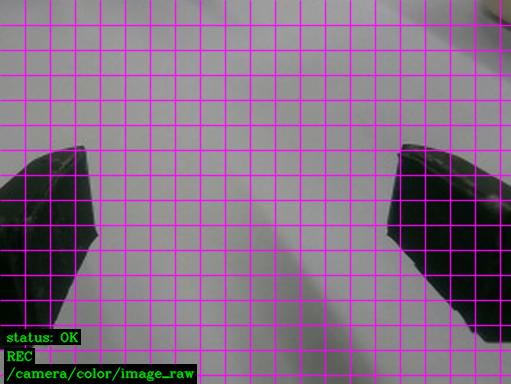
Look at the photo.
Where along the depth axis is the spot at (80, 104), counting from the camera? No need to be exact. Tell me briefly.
218 mm or so.

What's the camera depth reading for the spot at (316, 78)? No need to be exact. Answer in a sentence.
The depth is 213 mm.

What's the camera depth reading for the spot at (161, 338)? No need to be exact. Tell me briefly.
About 145 mm.

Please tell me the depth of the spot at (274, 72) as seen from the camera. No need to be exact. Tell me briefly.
Roughly 219 mm.

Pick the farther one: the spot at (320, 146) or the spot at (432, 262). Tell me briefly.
The spot at (320, 146).

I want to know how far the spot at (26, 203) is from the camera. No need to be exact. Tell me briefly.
70 mm.

